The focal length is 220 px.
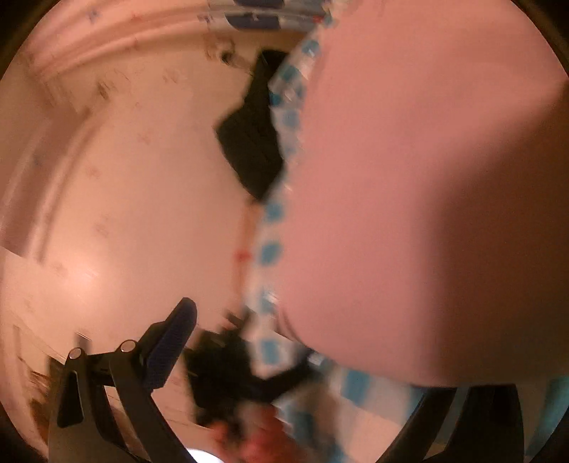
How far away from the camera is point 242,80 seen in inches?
37.43

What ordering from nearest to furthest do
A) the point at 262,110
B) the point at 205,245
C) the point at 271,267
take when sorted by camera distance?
1. the point at 271,267
2. the point at 262,110
3. the point at 205,245

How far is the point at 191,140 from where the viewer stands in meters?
0.942

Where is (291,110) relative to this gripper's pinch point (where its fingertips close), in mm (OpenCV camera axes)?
(15, -435, 468)

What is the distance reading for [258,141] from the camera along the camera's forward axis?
2.459 ft

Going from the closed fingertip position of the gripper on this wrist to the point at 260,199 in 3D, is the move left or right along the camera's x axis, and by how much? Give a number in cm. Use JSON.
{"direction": "left", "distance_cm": 9.2}

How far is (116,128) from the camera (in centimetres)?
89.7

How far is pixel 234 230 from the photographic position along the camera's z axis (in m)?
0.862

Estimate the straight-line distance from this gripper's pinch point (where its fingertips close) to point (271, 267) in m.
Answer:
0.412

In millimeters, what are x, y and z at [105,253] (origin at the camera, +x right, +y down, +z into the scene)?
(-790, 63, 717)

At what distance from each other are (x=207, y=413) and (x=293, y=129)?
70.5 cm

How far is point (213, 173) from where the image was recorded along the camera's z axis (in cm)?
91.4

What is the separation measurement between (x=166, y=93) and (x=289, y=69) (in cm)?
95.9

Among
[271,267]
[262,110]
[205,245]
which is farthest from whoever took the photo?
[205,245]

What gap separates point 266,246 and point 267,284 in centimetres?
10.1

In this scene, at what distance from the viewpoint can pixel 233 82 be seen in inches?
37.96

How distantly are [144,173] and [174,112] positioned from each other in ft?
1.379

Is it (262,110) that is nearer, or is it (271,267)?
(271,267)

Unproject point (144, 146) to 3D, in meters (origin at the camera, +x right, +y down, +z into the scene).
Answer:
(-0.737, -0.483, 0.895)

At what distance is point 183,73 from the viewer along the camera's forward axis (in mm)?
896

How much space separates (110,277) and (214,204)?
0.571 meters

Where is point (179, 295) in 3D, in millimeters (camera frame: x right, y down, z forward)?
(-406, 214, 745)

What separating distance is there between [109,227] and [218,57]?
99.1 cm

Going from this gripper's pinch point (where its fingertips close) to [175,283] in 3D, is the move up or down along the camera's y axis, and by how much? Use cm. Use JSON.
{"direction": "down", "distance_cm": 13.3}

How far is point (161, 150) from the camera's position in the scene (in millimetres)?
904

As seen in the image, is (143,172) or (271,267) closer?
(271,267)

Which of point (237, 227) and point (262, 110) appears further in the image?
point (237, 227)
